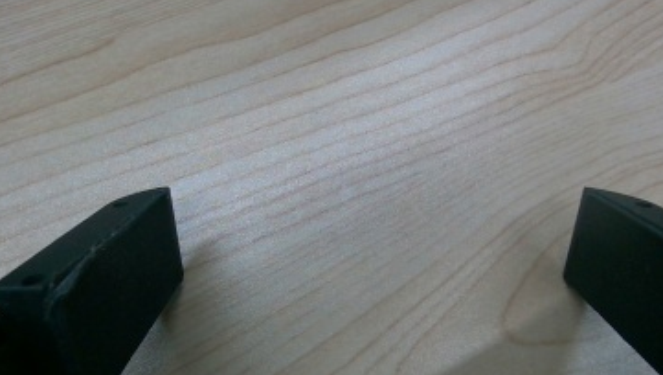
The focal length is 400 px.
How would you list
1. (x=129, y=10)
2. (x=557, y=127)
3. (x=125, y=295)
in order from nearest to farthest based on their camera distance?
(x=125, y=295)
(x=557, y=127)
(x=129, y=10)

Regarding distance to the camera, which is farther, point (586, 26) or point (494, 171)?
point (586, 26)

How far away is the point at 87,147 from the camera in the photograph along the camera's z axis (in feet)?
0.367

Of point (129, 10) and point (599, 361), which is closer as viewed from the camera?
point (599, 361)

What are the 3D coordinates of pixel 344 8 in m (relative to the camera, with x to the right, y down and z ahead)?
(0.004, -0.060, 0.135)

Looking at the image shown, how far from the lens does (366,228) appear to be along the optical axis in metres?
0.101

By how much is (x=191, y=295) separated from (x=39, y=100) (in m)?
0.077

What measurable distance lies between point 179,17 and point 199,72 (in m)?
0.025

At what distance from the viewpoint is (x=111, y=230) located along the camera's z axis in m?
0.068

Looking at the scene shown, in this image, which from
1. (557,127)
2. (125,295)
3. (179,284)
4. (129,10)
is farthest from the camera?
(129,10)

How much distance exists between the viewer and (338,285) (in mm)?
95

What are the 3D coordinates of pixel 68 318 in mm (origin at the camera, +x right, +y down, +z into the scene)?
(-37, 19, 57)

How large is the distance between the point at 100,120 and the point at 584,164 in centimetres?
13.8

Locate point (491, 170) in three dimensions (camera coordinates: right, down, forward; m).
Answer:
(0.044, -0.005, 0.109)

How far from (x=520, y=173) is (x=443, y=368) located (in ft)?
0.183

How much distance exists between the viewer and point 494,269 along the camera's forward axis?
0.096 meters

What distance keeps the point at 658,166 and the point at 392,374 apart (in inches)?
3.70

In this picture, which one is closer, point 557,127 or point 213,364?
point 213,364

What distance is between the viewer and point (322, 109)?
117 millimetres

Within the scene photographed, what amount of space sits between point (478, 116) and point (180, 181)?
3.37 inches

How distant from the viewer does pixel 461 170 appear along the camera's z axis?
10.8 centimetres

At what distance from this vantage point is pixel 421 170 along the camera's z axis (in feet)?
0.356

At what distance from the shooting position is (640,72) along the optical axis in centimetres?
12.3
